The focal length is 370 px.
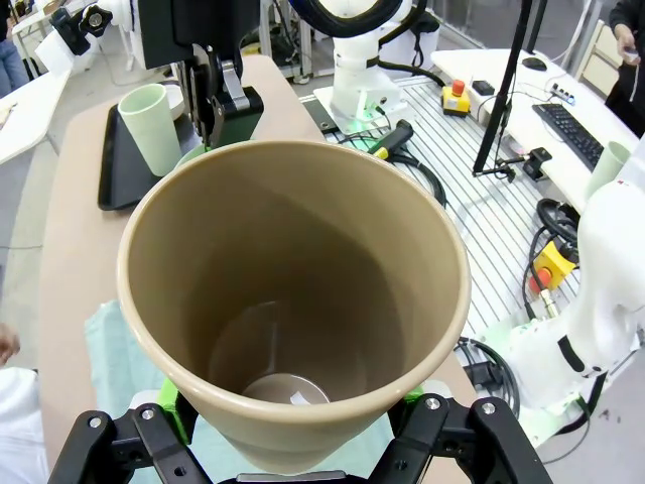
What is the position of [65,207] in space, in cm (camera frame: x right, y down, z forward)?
(-50.6, -8.7, 61.8)

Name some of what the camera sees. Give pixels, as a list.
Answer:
- tan cup [291,301]

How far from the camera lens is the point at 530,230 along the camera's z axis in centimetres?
73.7

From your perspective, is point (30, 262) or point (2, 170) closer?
point (30, 262)

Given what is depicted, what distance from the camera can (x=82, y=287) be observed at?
516 millimetres

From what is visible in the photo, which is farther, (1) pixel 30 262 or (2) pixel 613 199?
(1) pixel 30 262

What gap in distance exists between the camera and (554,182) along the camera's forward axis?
76.2cm

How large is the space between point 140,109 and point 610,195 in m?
0.71

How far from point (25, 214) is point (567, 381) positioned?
8.577 ft

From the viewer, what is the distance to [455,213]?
2.512 ft

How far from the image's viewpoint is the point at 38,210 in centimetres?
180.4

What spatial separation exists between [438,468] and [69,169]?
89.0cm

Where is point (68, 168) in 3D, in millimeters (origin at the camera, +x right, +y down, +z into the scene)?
(-562, -184, 687)

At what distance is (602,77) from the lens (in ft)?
5.88

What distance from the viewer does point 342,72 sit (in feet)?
2.80

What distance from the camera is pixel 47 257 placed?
55.1cm

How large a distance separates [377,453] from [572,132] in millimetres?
995

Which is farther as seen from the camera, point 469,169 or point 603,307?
point 469,169
